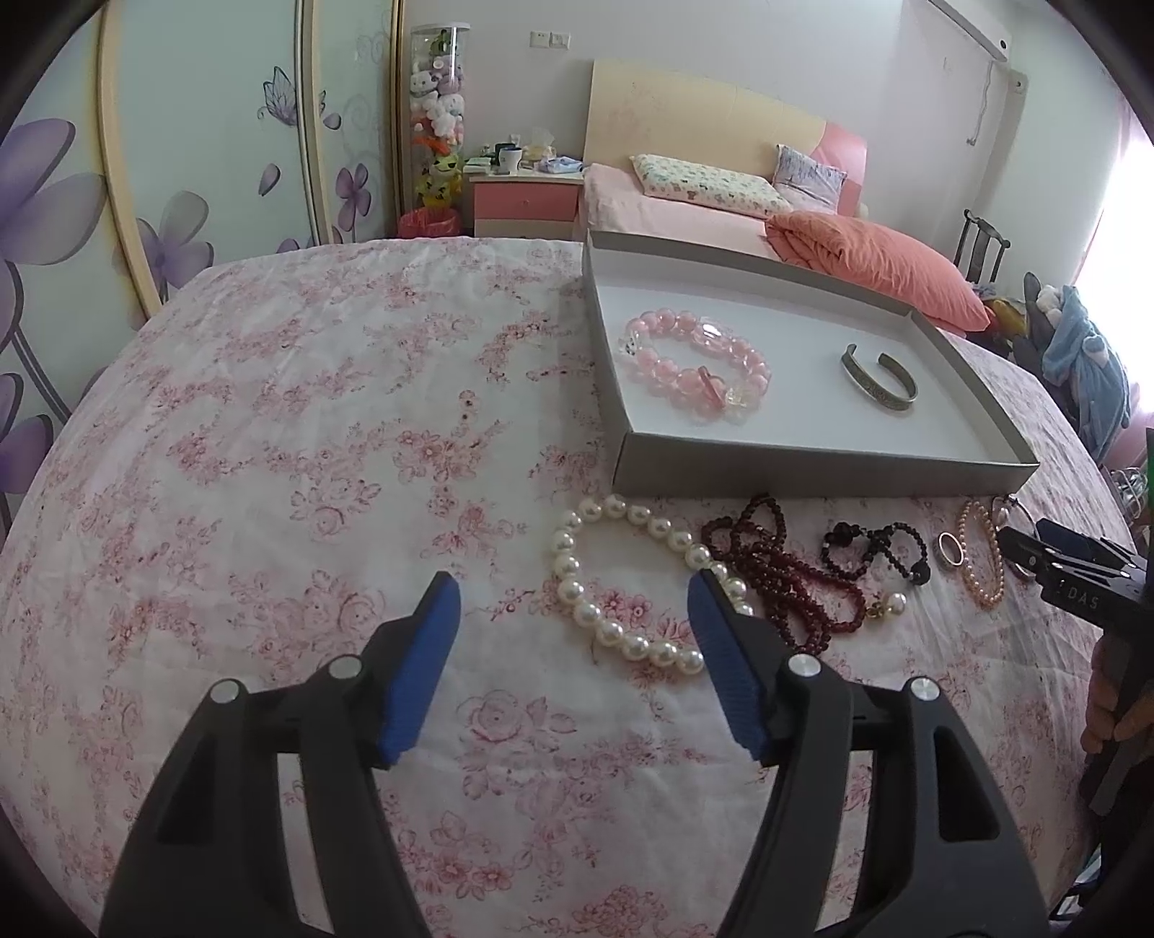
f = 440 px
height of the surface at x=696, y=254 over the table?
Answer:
2.7 cm
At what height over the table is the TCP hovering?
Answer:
1.9 cm
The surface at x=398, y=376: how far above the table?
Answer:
0.0 cm
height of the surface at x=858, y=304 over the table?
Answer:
1.9 cm
